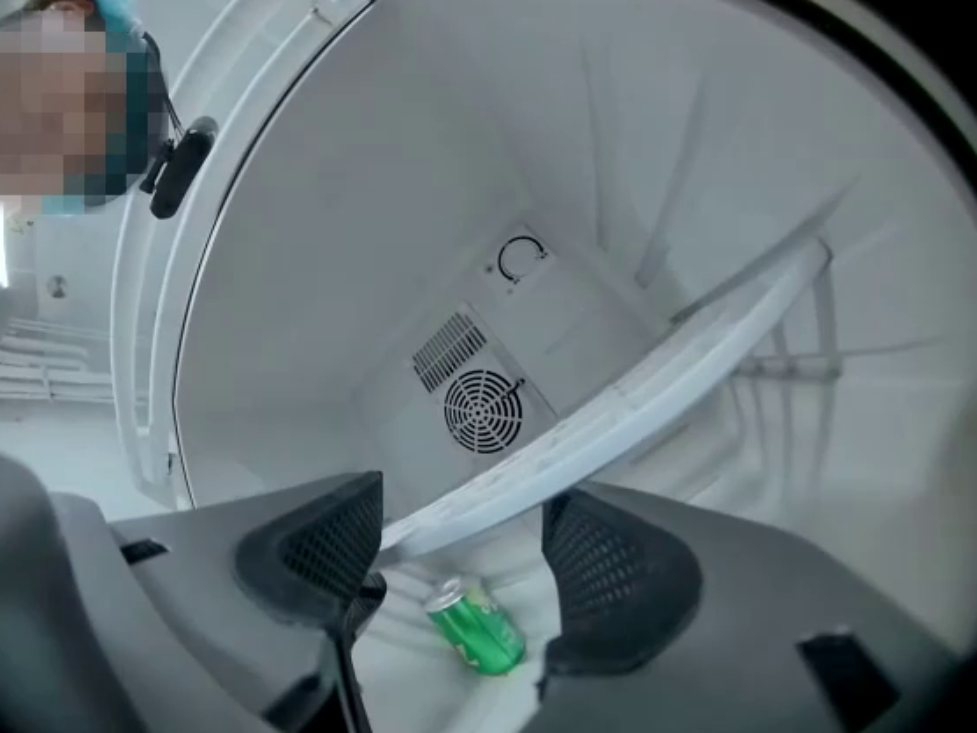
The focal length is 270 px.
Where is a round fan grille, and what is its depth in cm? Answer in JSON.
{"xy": [484, 412], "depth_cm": 24.7}
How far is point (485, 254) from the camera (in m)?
0.258
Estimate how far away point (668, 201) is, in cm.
8.2
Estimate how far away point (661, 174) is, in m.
0.074
